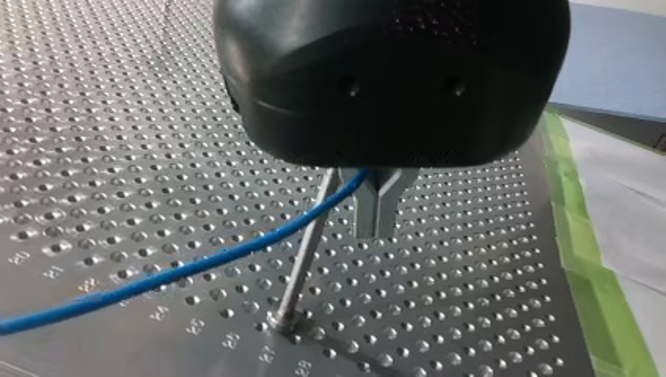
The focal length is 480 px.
Check whether the distance from the camera to the plain post located at [305, 256] exceeds 400 millimetres. no
Check whether the distance from the camera to pixel [553, 214] exceeds 230 millimetres. yes
Check whether the distance from the camera to pixel [104, 143] exceeds 200 millimetres. yes
Check whether the distance from the camera to pixel [143, 140] exceeds 800 millimetres. no
Check whether the distance from the camera to pixel [569, 344] exceeds 600 millimetres. no
Check whether the distance from the camera to pixel [140, 352] exceeds 170 millimetres. yes
